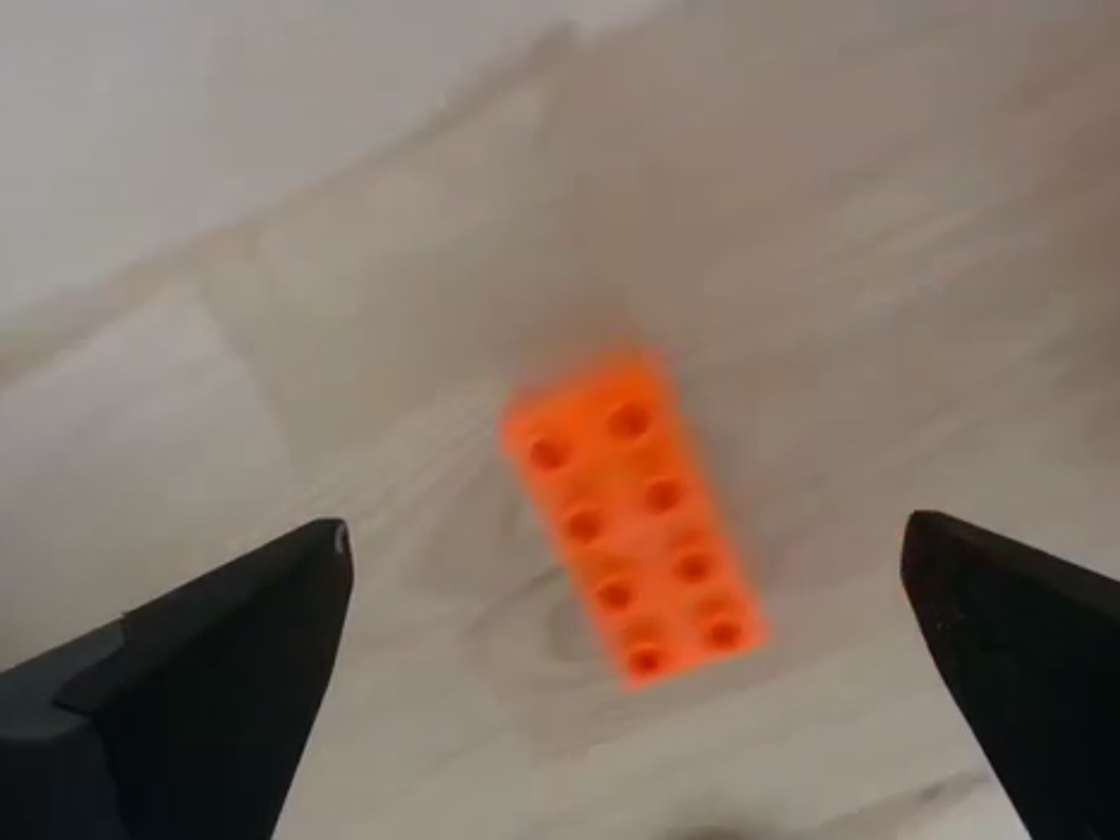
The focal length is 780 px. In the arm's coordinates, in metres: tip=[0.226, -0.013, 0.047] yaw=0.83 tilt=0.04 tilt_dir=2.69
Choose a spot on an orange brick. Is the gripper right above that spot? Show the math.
Orange brick: at (635, 530)
Where the gripper would land: (613, 456)
Error right in the image ~ 0.004 m
Error up in the image ~ -0.015 m
Image right, in the arm's axes = (cos(yaw), sin(yaw)) = (cos(0.83), sin(0.83)) = (0.675, 0.738)
Image up, in the arm's axes = (-sin(yaw), cos(yaw)) = (-0.738, 0.675)
Move = error right * image right + error up * image up = 0.004 * (0.675, 0.738) + (-0.015) * (-0.738, 0.675) = (0.014, -0.007) m
New position = tip + move = (0.226, -0.013) + (0.014, -0.007) = (0.240, -0.020) m
Length of the move = sqrt(0.014**2 + (-0.007)**2) = 0.016 m
Lined up (within 0.02 m)? 0.016 < 0.02, so yes
